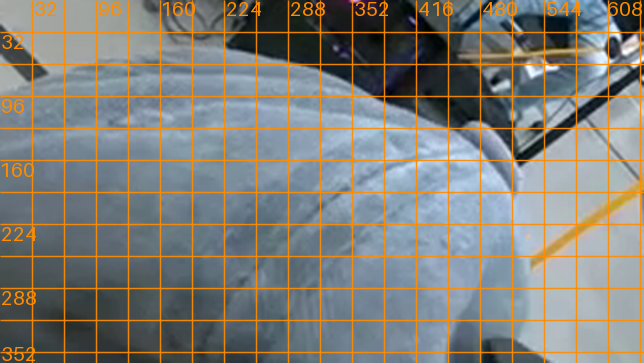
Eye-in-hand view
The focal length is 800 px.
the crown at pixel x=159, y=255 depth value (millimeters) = 88
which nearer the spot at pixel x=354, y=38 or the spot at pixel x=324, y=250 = spot at pixel x=324, y=250
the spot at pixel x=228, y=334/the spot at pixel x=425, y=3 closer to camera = spot at pixel x=228, y=334
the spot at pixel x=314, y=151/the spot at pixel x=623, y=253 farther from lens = spot at pixel x=623, y=253
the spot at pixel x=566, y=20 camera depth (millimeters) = 3184
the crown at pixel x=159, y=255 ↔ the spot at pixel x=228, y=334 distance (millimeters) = 12
